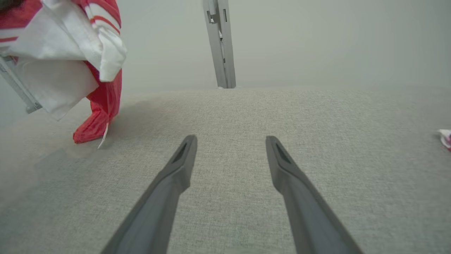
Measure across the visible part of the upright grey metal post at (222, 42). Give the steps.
Real span ≈ 7.8 cm
Opposite edges: (210, 44), (232, 42)
Apparent span = √((232 - 210)² + (44 - 42)²) = 22 px
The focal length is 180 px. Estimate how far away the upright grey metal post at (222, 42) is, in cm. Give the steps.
Distance from the camera = focal length × real span / apparent span = 180 × 7.8 / 22 = 63.8 cm
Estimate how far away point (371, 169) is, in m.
0.17
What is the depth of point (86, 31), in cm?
14.8
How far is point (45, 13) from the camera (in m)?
0.15
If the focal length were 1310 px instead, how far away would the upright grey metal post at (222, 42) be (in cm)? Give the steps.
Distance from the camera = focal length × real span / apparent span = 1310 × 7.8 / 22 = 464.5 cm
